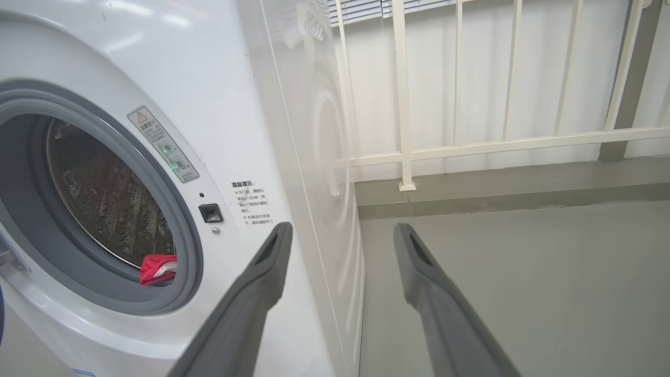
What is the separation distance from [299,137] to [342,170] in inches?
10.78

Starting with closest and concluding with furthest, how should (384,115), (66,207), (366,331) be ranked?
(66,207) < (366,331) < (384,115)

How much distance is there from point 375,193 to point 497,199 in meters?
0.53

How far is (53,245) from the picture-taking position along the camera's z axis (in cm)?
41.7

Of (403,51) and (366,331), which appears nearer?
(366,331)

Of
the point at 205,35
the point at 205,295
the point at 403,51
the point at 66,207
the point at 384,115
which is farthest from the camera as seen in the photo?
the point at 384,115

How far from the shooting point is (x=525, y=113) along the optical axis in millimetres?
1086

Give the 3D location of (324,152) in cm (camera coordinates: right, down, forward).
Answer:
(-1.6, -9.3, 40.7)

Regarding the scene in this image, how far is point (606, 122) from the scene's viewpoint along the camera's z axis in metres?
0.95

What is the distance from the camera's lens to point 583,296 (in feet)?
2.14

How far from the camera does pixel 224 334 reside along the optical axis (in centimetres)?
6.3

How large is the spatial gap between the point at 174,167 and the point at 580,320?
0.89m

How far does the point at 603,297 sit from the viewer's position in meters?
0.64

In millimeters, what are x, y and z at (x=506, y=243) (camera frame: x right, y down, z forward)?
(615, 116, 908)

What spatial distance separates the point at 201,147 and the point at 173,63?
7.1 centimetres

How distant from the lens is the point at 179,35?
195mm

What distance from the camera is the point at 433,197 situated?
3.804 feet

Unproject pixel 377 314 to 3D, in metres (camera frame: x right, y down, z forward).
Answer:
(0.119, 0.293, 0.721)

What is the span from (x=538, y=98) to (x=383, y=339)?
115.9 cm

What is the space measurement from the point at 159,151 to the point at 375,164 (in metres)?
1.10

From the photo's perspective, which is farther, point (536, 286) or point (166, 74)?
point (536, 286)

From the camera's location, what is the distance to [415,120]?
1.22 metres

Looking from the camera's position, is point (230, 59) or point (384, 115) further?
point (384, 115)
